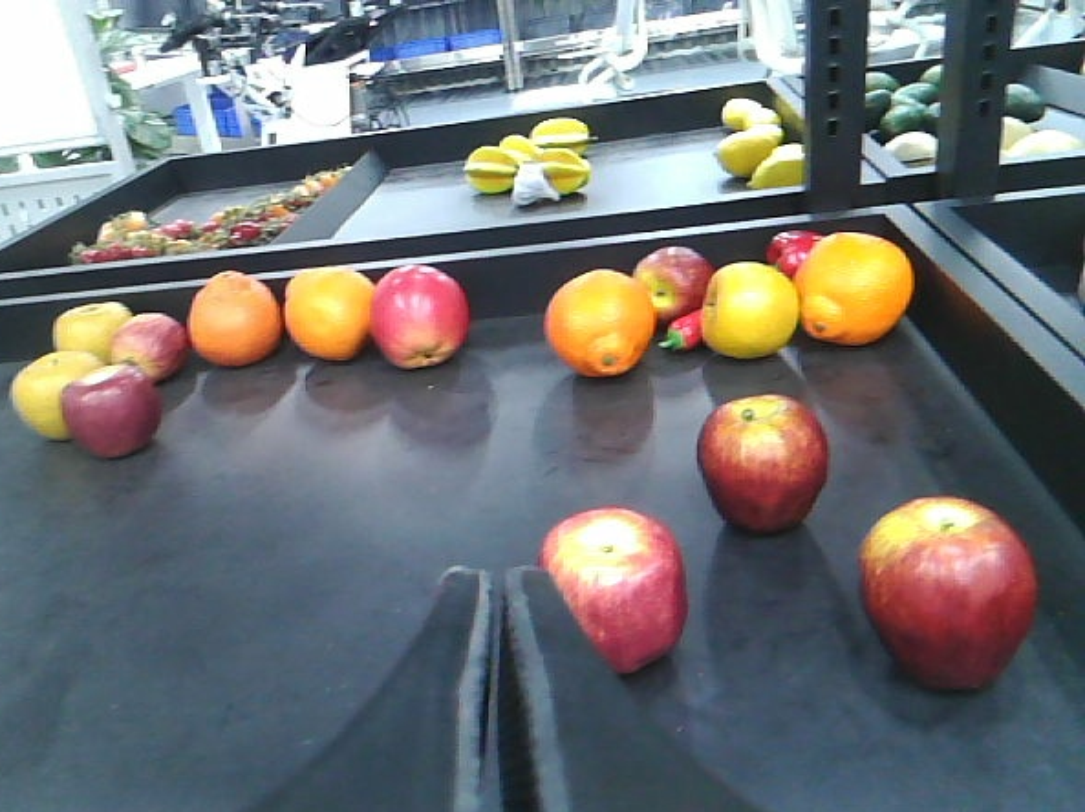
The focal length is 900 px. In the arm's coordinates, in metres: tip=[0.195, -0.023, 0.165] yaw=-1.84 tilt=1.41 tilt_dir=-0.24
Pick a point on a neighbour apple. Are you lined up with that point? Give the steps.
Neighbour apple: pixel (762, 452)
Going straight down, the gripper lands at: (493, 637)
Error right in the image ≈ 0.134 m
Error up in the image ≈ 0.348 m
Image right, in the arm's axes = (cos(yaw), sin(yaw)) = (cos(-1.84), sin(-1.84)) = (-0.266, -0.964)
Image up, in the arm's axes = (-sin(yaw), cos(yaw)) = (0.964, -0.266)
Move = error right × image right + error up × image up = 0.134 × (-0.266, -0.964) + 0.348 × (0.964, -0.266) = (0.300, -0.222) m
New position = tip + move = (0.195, -0.023) + (0.300, -0.222) = (0.495, -0.245) m
Distance to move = √(0.300² + (-0.222)²) = 0.373 m
Lined up (within 0.02 m)? 0.373 ≥ 0.02, so no
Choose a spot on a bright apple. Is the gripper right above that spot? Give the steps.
Bright apple: pixel (948, 575)
Going straight down, the gripper lands at: (493, 637)
Error right in the image ≈ 0.180 m
Error up in the image ≈ 0.218 m
Image right, in the arm's axes = (cos(yaw), sin(yaw)) = (cos(-1.84), sin(-1.84)) = (-0.266, -0.964)
Image up, in the arm's axes = (-sin(yaw), cos(yaw)) = (0.964, -0.266)
Move = error right × image right + error up × image up = 0.180 × (-0.266, -0.964) + 0.218 × (0.964, -0.266) = (0.162, -0.232) m
New position = tip + move = (0.195, -0.023) + (0.162, -0.232) = (0.357, -0.255) m
Distance to move = √(0.162² + (-0.232)²) = 0.283 m
Lined up (within 0.02 m)? 0.283 ≥ 0.02, so no
